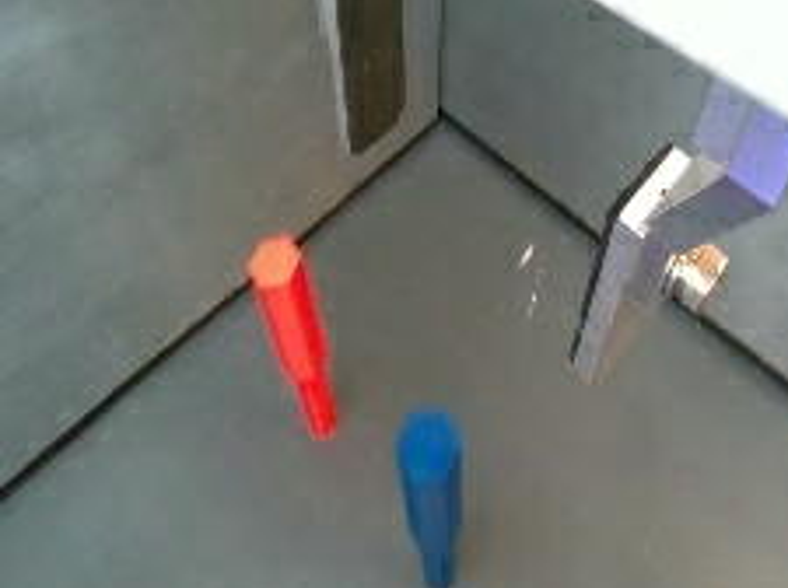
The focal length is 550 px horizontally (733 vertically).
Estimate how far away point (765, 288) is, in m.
0.31
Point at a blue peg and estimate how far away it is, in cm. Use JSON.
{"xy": [429, 498], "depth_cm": 19.5}
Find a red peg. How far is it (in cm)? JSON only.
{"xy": [295, 337], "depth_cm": 25.0}
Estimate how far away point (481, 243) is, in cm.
37.4
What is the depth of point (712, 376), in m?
0.32
